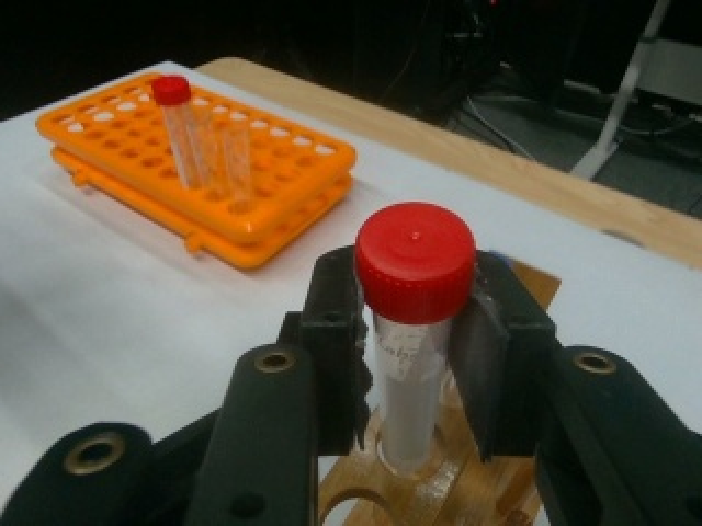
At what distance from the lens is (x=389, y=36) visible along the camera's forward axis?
1473 mm

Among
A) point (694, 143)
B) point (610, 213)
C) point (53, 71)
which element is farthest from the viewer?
point (694, 143)

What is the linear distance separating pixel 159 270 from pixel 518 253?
0.841 feet

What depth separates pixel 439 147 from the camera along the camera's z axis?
1.610 ft

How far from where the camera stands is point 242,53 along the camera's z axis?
5.159ft

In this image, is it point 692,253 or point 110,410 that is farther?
point 692,253

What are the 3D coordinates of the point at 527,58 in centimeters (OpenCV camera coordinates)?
(65.6, -76.1, 174.8)

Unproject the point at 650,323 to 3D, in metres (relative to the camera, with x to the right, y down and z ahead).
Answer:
(0.192, 0.039, 0.301)

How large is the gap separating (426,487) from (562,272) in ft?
0.77

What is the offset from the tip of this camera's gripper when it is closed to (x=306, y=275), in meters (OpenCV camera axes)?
(-0.041, 0.002, 0.217)

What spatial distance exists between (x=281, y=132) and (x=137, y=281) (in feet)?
0.52

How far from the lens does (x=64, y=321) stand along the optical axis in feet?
0.98

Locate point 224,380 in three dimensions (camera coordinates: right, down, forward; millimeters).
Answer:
(-71, 66, 270)

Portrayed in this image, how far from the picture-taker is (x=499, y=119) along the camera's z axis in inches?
71.04

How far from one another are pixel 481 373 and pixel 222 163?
0.861 ft

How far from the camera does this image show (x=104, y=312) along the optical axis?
304mm

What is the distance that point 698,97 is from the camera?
1376mm

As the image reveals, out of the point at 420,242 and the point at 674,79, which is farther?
the point at 674,79

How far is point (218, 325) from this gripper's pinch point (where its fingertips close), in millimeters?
210

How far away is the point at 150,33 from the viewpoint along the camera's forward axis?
125.2 centimetres

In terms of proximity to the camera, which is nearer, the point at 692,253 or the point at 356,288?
the point at 356,288

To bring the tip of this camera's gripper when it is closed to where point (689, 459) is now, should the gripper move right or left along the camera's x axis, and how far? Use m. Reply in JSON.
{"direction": "right", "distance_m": 0.025}

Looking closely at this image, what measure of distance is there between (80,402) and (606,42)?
2125 millimetres

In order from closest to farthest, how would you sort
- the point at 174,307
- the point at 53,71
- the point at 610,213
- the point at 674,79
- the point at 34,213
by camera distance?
the point at 174,307 < the point at 34,213 < the point at 610,213 < the point at 53,71 < the point at 674,79

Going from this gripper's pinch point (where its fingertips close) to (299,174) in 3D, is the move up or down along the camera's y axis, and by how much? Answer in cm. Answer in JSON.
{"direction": "up", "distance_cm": 6.9}

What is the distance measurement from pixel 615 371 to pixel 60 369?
0.29 m

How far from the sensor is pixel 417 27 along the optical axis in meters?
1.43
